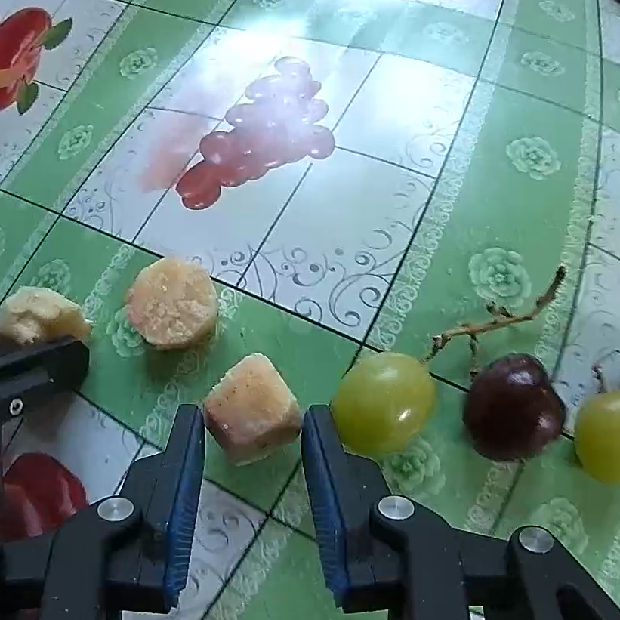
**Question:** To shift the view from the pale banana chunk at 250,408 toward the green grape at 384,398, should the camera pan left or right?
[A] right [B] left
**Answer:** [A] right

**Question:** When the pale banana chunk is pulled away from the green grape at 384,398, which side of the pale banana chunk goes last, right or left?
[A] right [B] left
**Answer:** [A] right

